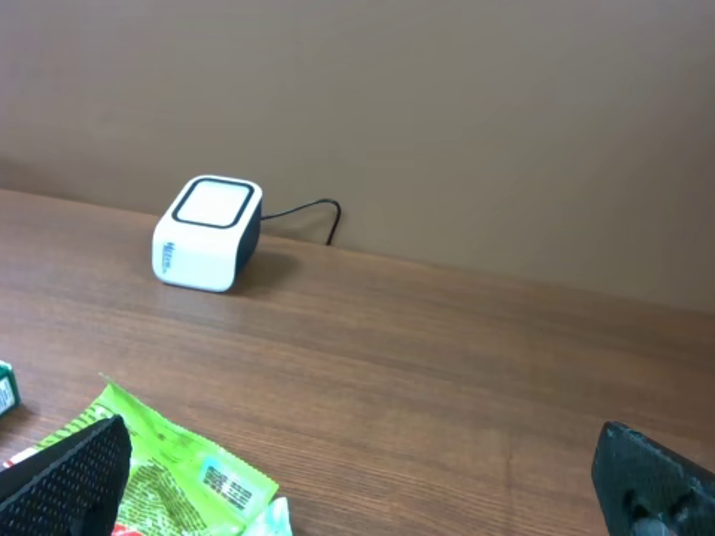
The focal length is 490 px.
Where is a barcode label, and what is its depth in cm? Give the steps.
Pixel: (233, 490)
Endpoints: (204, 467), (249, 503)
Apparent size = √((249 − 204)² + (503 − 467)²) = 58 px
Actual size ≈ 3.2 cm
Depth = focal length × actual size / apparent size = 490 × 3.2 / 58 = 27.0 cm
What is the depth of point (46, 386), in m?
0.351
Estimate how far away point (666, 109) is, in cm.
51.4
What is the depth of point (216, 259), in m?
0.485
